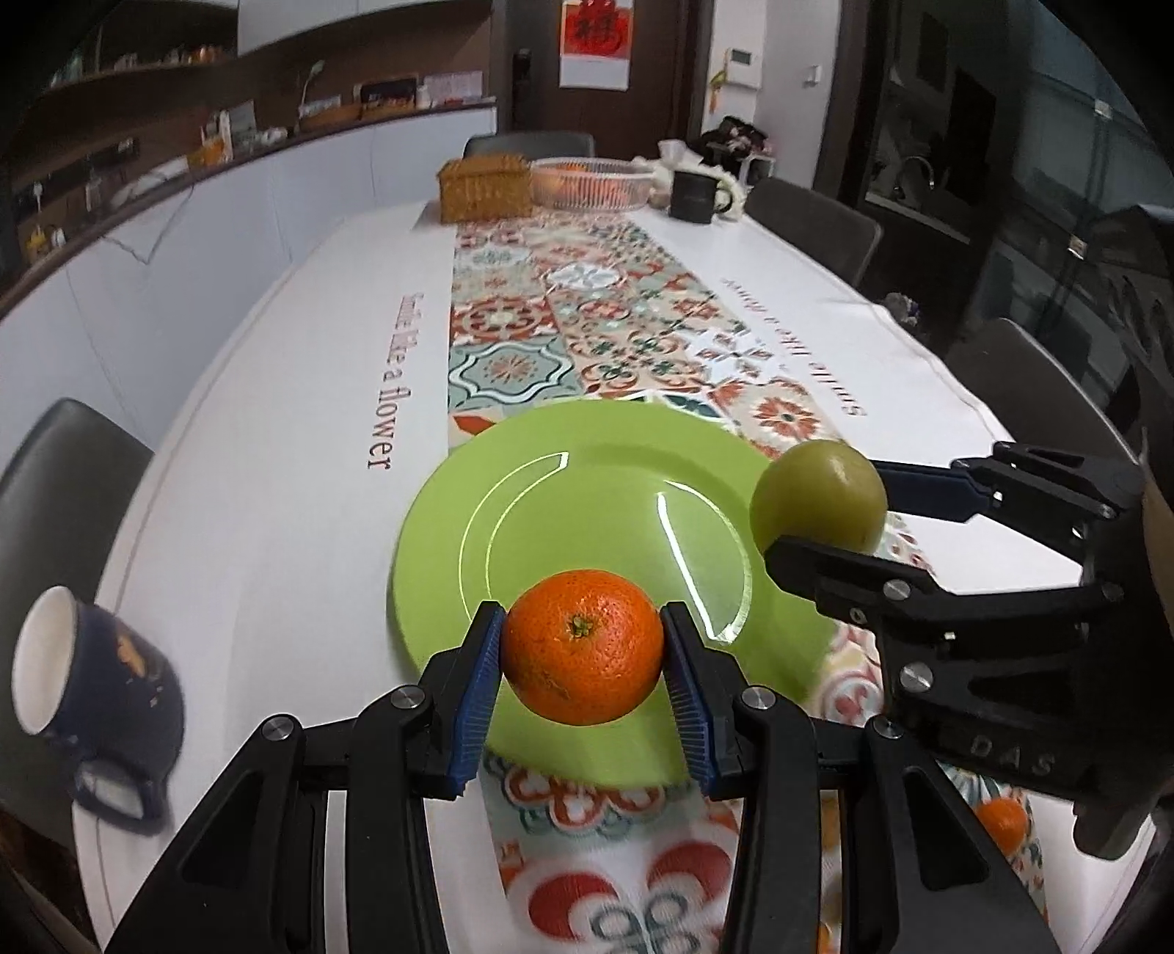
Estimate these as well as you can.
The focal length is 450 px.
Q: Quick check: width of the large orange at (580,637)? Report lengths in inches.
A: Around 1.6 inches across.
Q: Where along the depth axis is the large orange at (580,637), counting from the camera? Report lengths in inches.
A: Approximately 3.9 inches.
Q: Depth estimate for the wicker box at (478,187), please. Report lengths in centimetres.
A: It's 59.8 centimetres away.
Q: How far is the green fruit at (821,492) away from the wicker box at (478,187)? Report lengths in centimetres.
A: Approximately 73.7 centimetres.
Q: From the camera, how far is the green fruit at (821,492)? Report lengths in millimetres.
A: Around 123 millimetres.
